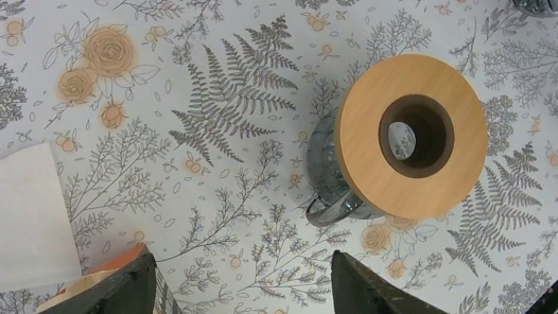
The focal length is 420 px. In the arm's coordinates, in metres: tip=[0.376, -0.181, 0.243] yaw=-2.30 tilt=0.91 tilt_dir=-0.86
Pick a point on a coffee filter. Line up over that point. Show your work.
Coffee filter: at (3, 225)
Spot straight below the gripper: (203, 241)
Error right in the image ≈ -0.166 m
Error up in the image ≈ 0.015 m
Image right, in the arm's axes = (cos(yaw), sin(yaw)) = (cos(-2.30), sin(-2.30)) = (-0.666, -0.746)
Image up, in the arm's axes = (-sin(yaw), cos(yaw)) = (0.746, -0.666)
Move = error right · image right + error up · image up = -0.166 · (-0.666, -0.746) + 0.015 · (0.746, -0.666) = (0.122, 0.114) m
Goal = tip + move = (0.376, -0.181) + (0.122, 0.114) = (0.498, -0.067) m
Distance to move = √(0.122² + 0.114²) = 0.167 m
Lined up to begin with (within 0.02 m)? 0.167 ≥ 0.02, so no
